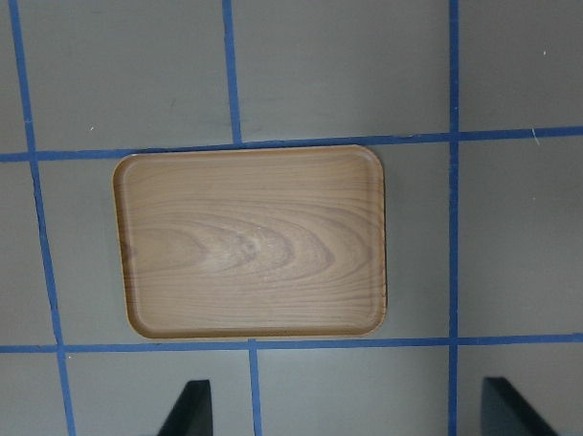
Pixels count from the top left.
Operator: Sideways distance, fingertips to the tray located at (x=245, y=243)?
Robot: My estimate is 90 mm to the left.
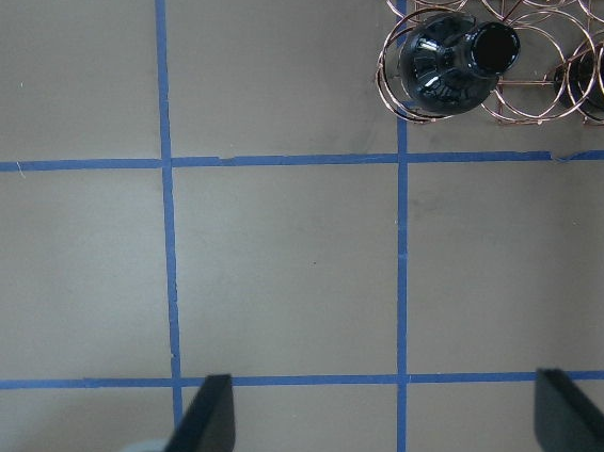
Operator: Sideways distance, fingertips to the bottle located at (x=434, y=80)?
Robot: My estimate is 49 mm to the right.
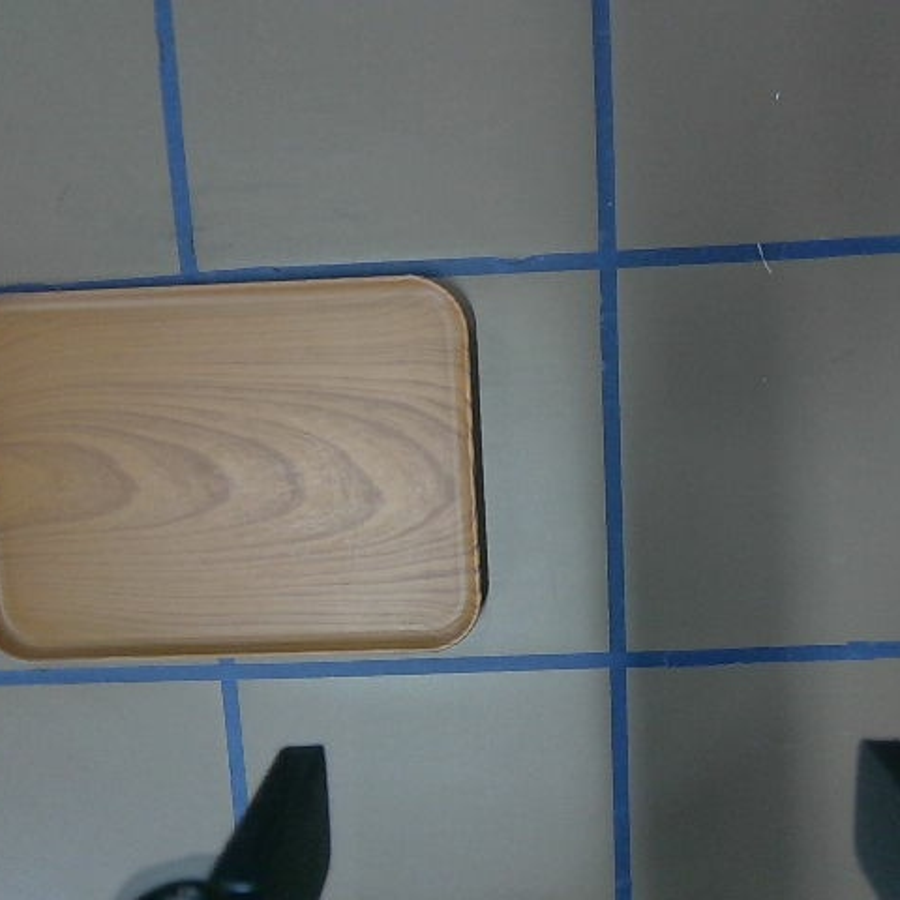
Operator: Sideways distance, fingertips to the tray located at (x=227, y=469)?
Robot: My estimate is 190 mm to the left.
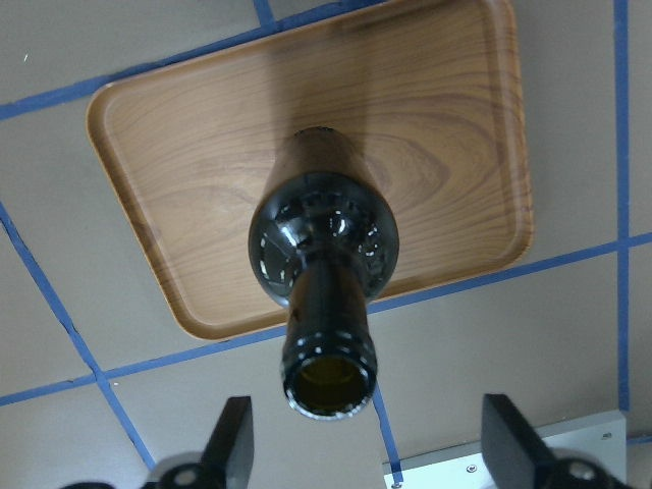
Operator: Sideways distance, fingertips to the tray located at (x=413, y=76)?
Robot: My estimate is 47 mm to the right.
